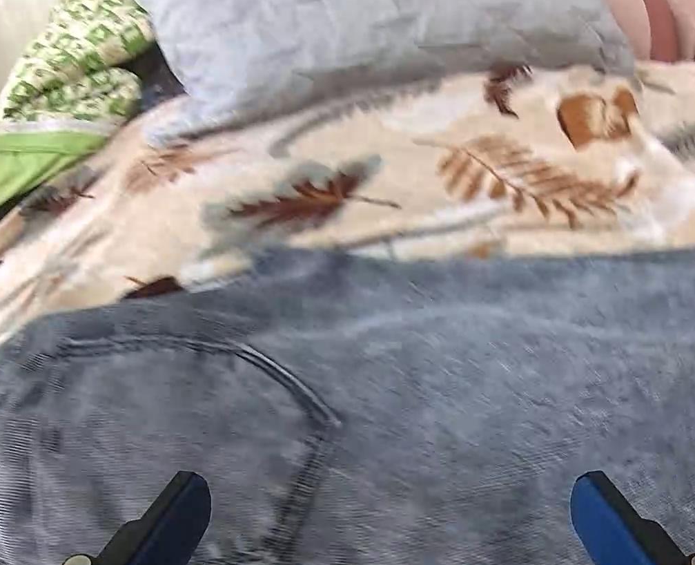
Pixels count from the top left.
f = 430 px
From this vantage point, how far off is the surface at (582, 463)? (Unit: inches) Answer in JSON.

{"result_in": 4.9}

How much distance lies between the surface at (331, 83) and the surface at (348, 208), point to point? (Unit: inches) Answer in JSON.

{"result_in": 9.4}

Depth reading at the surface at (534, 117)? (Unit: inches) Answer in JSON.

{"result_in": 14.9}

